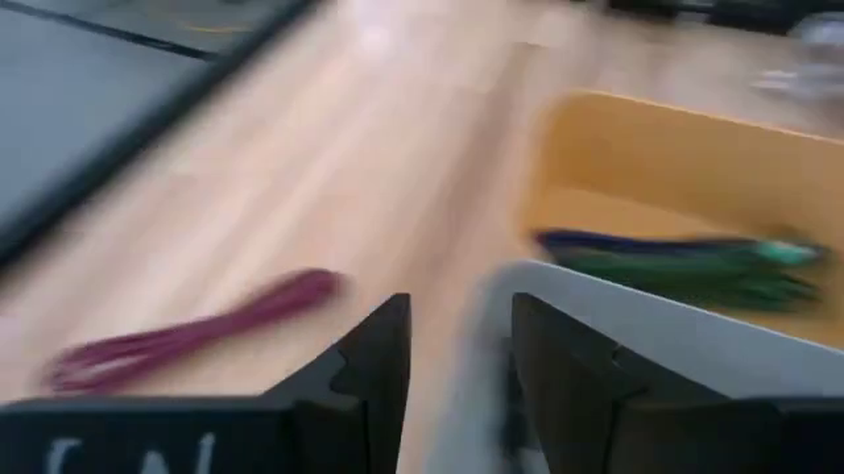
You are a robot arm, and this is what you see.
What's the range from the camera to the yellow bin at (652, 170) (metres)? Return JSON.
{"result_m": 0.30}
The yellow bin — how much sideways and how much up or down to line up (metres)? Return JSON. Count right and up as positive.
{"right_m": 0.15, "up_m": 0.00}
